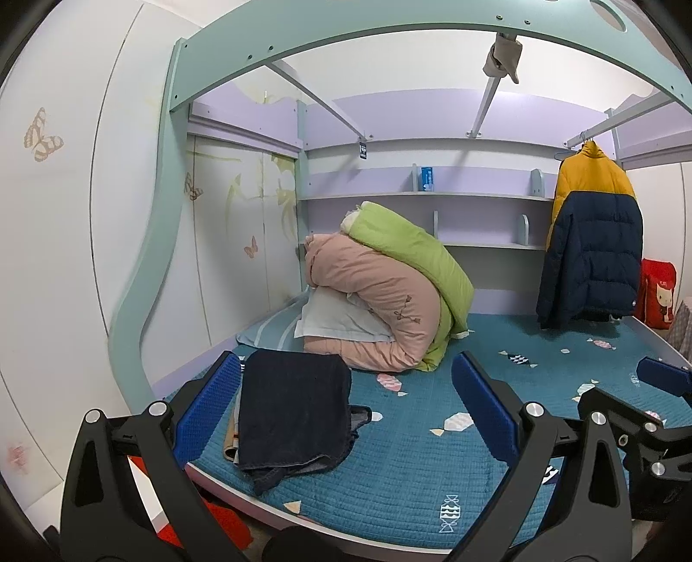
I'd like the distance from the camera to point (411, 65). 1.091 m
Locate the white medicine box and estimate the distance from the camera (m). The camera can't see the white medicine box from here.
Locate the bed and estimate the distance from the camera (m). (433, 467), 0.455 m
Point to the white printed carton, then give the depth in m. I can't see the white printed carton here.
